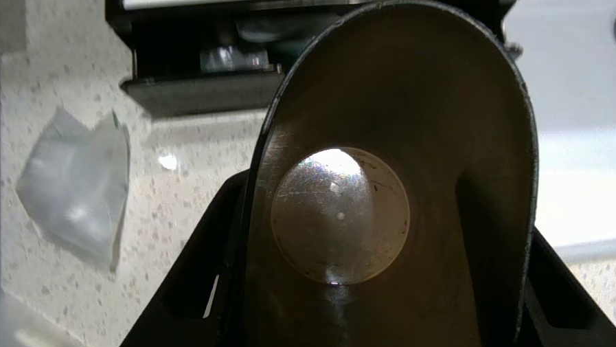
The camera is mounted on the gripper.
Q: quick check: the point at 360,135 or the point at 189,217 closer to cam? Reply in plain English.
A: Going with the point at 360,135.
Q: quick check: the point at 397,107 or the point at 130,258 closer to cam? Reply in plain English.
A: Going with the point at 397,107.
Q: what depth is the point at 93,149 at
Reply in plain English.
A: Depth: 25.5 cm.
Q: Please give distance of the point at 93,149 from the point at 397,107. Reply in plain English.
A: Around 21.4 cm.
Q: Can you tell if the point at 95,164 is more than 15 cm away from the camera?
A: yes
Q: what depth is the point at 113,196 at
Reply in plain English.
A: About 26.6 cm.
